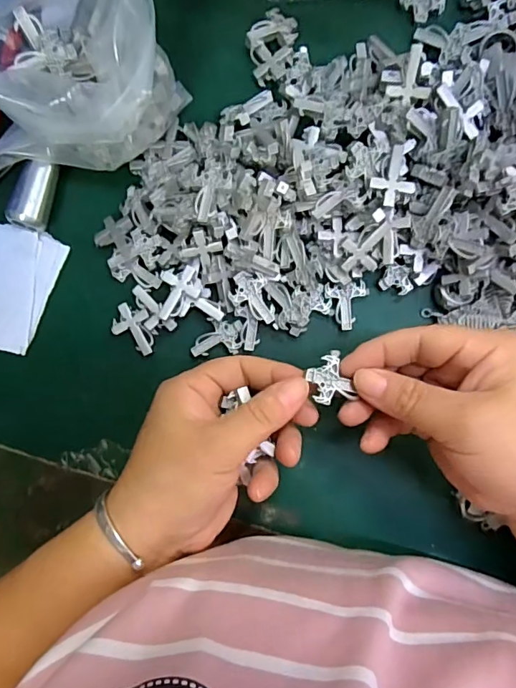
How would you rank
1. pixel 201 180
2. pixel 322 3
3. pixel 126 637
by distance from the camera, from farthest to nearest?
1. pixel 322 3
2. pixel 201 180
3. pixel 126 637

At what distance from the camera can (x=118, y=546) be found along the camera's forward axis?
0.22 metres

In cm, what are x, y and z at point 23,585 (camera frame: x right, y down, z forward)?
(-11.5, 11.8, 22.5)

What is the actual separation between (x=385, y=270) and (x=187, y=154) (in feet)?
0.45

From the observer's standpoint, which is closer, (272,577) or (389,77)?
(272,577)

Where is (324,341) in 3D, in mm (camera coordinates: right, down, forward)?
(41, -1, 311)

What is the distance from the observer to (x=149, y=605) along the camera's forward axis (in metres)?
0.19

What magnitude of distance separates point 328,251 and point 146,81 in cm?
13.4

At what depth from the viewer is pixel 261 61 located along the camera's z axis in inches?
12.35

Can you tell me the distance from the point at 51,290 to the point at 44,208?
0.162 feet

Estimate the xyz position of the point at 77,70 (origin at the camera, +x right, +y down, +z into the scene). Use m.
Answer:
(-0.093, -0.140, 0.254)

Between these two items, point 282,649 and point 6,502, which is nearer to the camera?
point 282,649

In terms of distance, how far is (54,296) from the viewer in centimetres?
30.6

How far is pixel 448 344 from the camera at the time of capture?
0.24 metres

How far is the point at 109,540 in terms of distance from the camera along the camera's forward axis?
22.0 centimetres

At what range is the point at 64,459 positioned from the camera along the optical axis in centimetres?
29.9

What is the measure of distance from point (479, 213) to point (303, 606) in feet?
0.76

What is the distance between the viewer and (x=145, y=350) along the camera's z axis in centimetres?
30.0

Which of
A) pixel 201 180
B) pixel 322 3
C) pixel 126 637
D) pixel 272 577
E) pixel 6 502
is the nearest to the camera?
pixel 126 637

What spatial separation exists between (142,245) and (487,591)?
0.27 metres

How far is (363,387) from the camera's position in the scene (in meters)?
0.25

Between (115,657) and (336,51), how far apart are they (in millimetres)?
344
